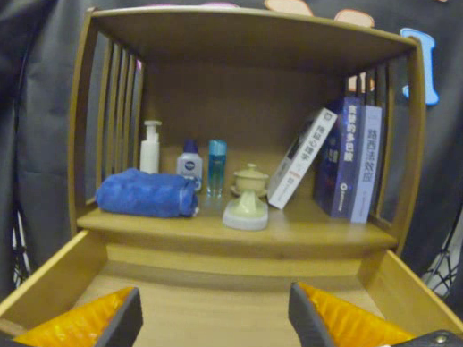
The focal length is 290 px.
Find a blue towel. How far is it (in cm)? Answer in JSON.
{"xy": [135, 192], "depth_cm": 46.7}
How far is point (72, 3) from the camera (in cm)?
66.9
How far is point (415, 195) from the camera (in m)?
0.394
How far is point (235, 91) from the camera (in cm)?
72.5
